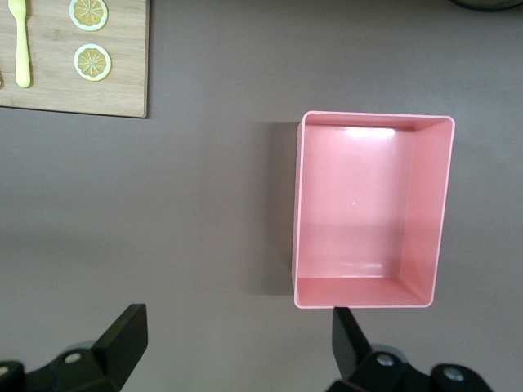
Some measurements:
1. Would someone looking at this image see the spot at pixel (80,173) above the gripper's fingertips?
yes
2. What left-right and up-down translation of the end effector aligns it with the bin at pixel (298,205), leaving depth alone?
right 71 mm and up 6 mm
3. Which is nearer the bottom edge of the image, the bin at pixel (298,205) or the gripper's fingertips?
the gripper's fingertips
